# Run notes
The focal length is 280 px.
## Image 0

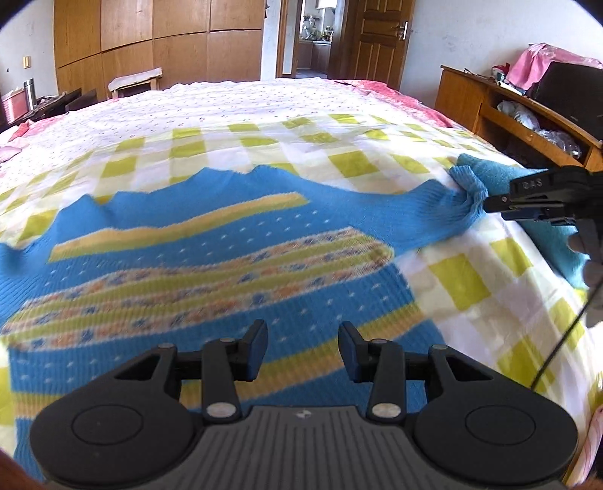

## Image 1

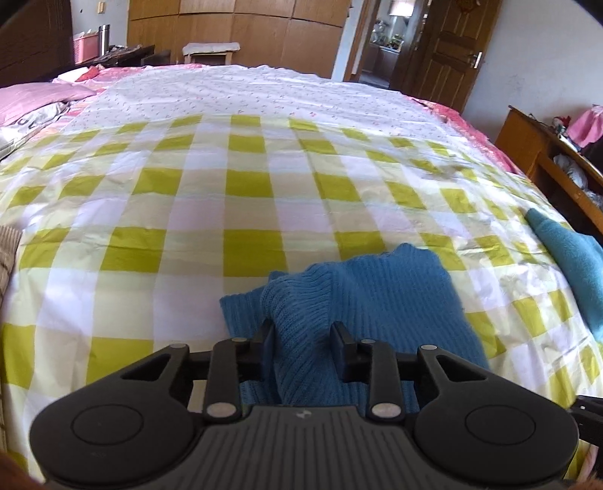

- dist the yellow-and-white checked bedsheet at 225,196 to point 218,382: 256 mm.
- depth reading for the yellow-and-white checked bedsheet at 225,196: 295 mm.
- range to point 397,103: 880 mm.
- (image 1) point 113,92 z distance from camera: 577 mm.
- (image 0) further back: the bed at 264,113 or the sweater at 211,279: The bed.
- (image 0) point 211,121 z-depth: 509 mm.
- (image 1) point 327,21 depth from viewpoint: 1521 mm.
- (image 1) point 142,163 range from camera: 312 mm.
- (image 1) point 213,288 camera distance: 216 mm.
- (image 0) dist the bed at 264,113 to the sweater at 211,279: 489 mm.
